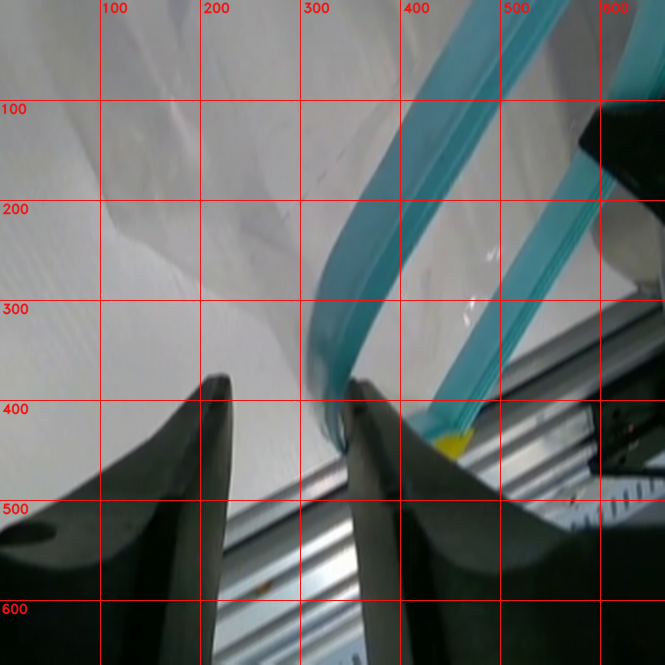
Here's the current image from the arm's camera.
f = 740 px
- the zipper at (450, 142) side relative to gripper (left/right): right
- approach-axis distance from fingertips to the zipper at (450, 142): 1.1 in
